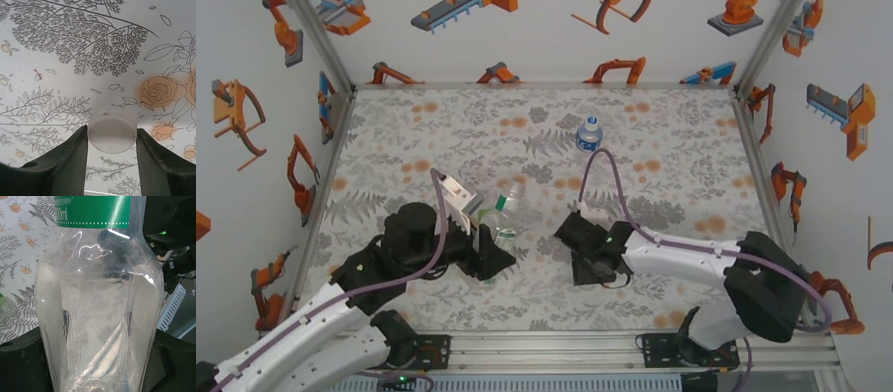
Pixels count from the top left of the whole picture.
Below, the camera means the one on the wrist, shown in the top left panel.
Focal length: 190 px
The span of the white cap at [112, 131] from edge to edge is 4 centimeters.
The photo places the white cap at [112, 131] at a depth of 14 centimeters.
